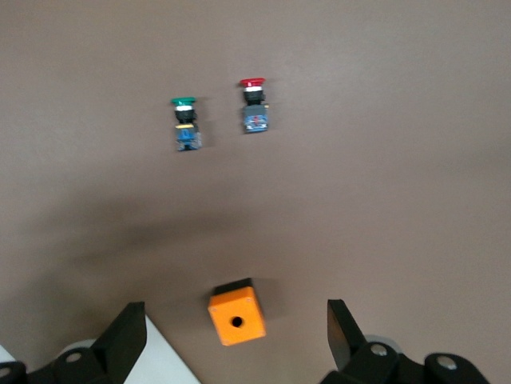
If the gripper were to line up with the green-capped button near (185, 119), would it shift left or right? Answer: left
Find the depth of the red-capped button near (255, 100). Give it in centimetres. Digits only. Answer: 46.0
The red-capped button near (255, 100) is the target. How far do I shift sideways and vertically to align (centimetres)? Digits only. Positive means left and up. Answer: -1.0, 16.2
Estimate how much forward motion is left before the fingertips draw even with the green-capped button near (185, 119). Give it in centimetres. Digits only. Answer: 31.7
